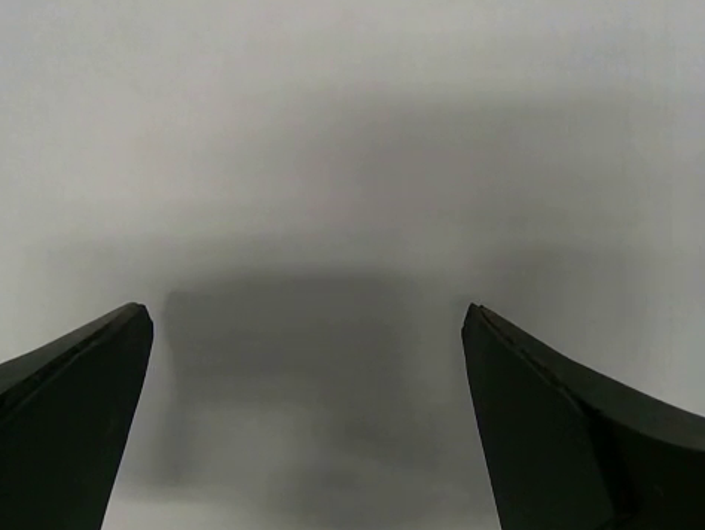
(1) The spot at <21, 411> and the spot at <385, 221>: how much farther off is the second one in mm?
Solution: 69mm farther.
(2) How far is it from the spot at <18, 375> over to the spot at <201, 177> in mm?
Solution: Straight line: 75mm.
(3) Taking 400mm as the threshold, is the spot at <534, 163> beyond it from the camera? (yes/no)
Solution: No.
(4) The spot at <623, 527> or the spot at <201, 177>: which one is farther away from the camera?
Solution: The spot at <201, 177> is further away.
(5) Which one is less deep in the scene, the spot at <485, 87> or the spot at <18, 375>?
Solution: The spot at <18, 375> is the nearer one.
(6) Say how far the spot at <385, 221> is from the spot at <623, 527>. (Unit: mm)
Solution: Around 97mm, point to point.
